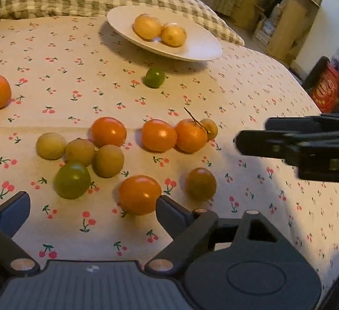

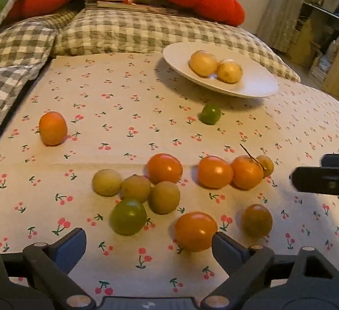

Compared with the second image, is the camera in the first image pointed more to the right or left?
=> right
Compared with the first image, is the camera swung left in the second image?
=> yes
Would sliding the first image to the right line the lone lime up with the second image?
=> yes
